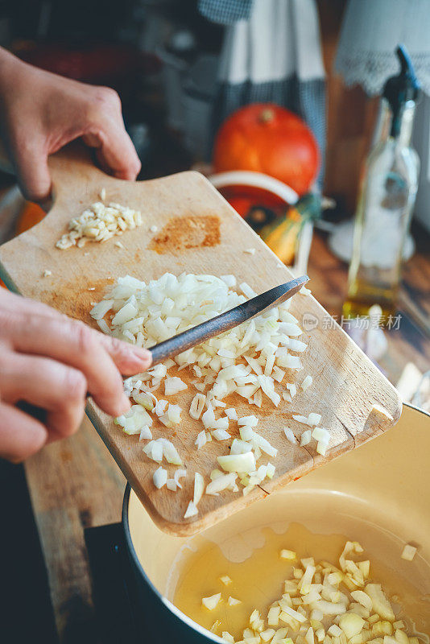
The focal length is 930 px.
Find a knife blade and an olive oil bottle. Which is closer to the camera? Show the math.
Knife blade: at (226, 320), depth ≈ 64.1 cm
Olive oil bottle: at (384, 200), depth ≈ 99.2 cm
Comparison: 64.1 < 99.2
Closer to the camera: knife blade
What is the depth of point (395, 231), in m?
1.004
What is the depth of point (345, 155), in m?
1.292
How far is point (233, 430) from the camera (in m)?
0.646
